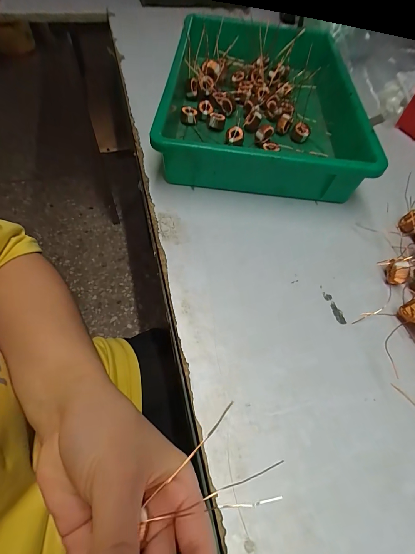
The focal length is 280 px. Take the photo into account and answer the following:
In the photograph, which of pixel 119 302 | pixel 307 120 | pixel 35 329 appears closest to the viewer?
pixel 35 329

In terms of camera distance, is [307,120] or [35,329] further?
[307,120]

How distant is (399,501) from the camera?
0.186 metres

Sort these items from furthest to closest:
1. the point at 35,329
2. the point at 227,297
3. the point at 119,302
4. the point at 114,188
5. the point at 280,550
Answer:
the point at 114,188, the point at 119,302, the point at 227,297, the point at 35,329, the point at 280,550

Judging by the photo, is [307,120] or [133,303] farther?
[133,303]

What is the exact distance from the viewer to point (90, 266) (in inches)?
43.12

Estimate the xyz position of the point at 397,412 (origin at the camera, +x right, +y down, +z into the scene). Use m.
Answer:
(0.147, 0.105, 0.215)

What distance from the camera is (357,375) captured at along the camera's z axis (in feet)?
0.755

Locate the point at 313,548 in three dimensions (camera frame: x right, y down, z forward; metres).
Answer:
(0.065, 0.166, 0.169)

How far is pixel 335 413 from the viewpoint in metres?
0.213

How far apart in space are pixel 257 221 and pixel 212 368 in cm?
16.3

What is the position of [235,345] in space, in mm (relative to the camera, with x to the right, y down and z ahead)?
(24, 58, 236)

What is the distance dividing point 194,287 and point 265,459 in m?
0.146

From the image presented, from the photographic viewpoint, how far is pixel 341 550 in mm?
170

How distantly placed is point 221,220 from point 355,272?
14.8 centimetres

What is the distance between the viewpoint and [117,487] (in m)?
0.125

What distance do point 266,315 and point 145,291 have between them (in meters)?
0.853

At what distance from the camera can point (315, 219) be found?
0.311 metres

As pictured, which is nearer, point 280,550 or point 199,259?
point 280,550

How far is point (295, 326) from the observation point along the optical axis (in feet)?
0.820

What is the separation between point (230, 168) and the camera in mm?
297

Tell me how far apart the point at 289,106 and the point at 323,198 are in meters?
0.185

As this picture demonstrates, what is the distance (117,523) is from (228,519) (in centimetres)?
9.2
